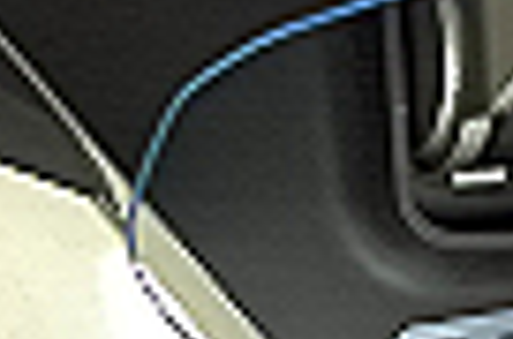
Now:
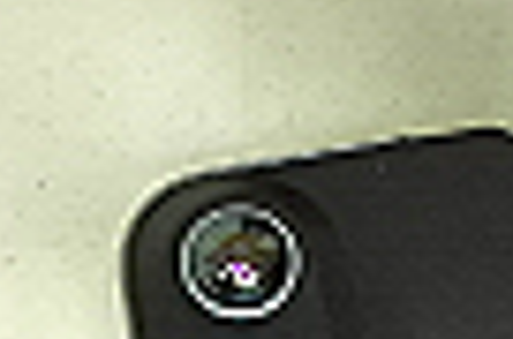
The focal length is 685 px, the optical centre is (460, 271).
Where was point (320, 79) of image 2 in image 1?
out of view
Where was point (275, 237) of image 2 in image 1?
out of view
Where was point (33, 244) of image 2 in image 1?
out of view
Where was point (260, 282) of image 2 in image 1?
out of view
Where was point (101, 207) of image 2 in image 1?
out of view
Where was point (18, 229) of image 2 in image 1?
out of view
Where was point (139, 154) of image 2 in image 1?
out of view
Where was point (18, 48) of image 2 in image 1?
out of view
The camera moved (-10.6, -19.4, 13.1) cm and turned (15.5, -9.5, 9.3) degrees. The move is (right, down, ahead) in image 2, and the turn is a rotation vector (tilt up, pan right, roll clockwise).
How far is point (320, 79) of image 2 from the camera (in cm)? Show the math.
In image 1: out of view, so can't triangulate
Depth ≈ 66.6 cm
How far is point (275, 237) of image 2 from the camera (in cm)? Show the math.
In image 1: out of view, so can't triangulate
Depth ≈ 32.6 cm
